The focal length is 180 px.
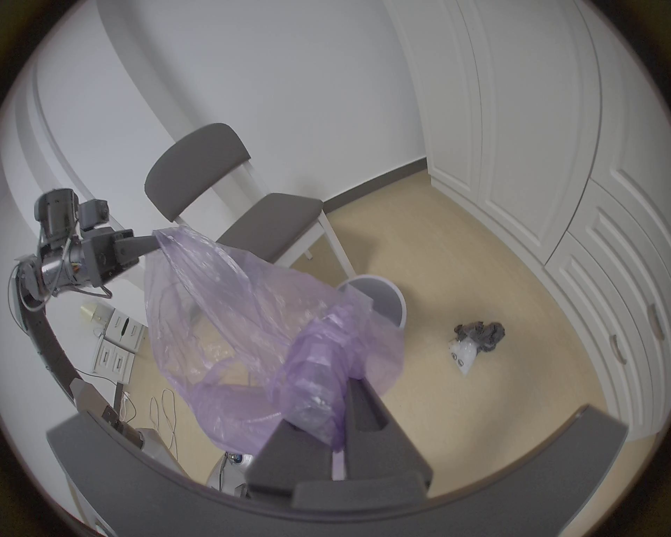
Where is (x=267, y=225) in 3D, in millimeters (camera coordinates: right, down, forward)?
(-198, -127, 502)

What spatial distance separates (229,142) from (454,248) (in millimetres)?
1005

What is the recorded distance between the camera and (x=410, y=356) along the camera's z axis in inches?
21.40

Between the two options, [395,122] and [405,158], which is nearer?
[395,122]

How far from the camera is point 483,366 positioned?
42.3 centimetres

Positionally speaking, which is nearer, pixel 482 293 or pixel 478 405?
pixel 478 405

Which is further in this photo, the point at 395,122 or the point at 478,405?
the point at 395,122

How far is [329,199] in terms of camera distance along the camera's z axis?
3.813 ft

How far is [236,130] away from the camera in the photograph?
72.8cm

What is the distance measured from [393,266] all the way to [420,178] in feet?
2.48

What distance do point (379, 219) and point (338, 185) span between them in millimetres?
364

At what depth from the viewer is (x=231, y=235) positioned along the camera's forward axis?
0.58 meters

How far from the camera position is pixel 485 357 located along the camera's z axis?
1.422ft

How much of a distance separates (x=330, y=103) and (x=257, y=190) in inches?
25.53

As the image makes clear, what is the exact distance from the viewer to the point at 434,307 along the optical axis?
60.5 centimetres

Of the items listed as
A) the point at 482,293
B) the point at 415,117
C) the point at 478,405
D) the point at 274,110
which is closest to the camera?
the point at 478,405

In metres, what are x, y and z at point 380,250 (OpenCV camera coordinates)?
(0.222, -0.092, 0.864)

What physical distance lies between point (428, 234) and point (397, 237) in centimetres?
15.1

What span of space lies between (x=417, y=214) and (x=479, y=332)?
0.69m

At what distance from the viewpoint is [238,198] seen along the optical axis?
0.92 m

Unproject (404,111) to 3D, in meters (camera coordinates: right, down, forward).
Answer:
(0.415, -0.940, 0.821)

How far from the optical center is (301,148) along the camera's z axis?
0.89m

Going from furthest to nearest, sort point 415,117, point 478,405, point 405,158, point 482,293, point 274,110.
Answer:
point 405,158 > point 415,117 > point 274,110 > point 482,293 > point 478,405
